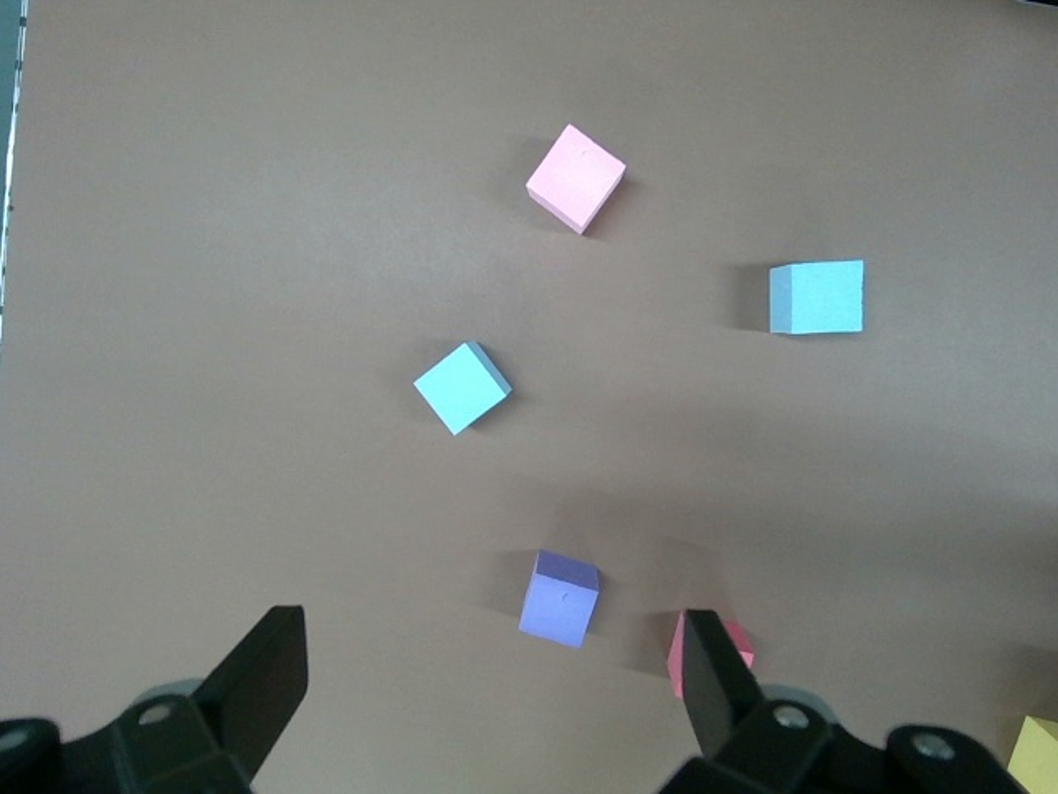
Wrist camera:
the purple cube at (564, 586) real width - 0.063 m
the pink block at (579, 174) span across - 0.062 m
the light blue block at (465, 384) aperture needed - 0.066 m
